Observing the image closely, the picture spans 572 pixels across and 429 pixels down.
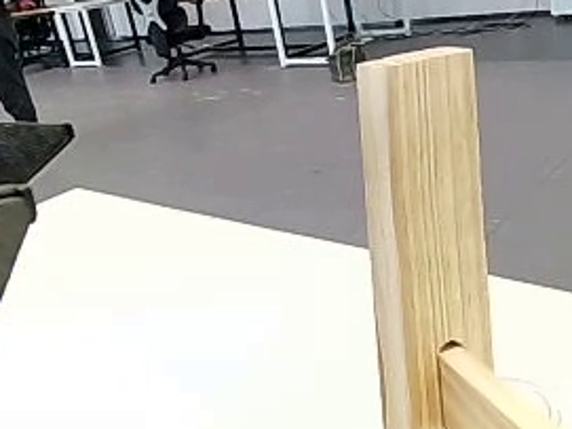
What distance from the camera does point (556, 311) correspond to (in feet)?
1.45

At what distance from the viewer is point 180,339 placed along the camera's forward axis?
0.51 meters

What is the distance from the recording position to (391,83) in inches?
5.15

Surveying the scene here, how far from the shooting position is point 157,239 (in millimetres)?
689

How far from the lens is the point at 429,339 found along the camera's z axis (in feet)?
0.48

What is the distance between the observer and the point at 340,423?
1.263 ft

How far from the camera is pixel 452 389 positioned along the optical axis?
14.4 cm

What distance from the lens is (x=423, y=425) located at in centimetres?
15.0
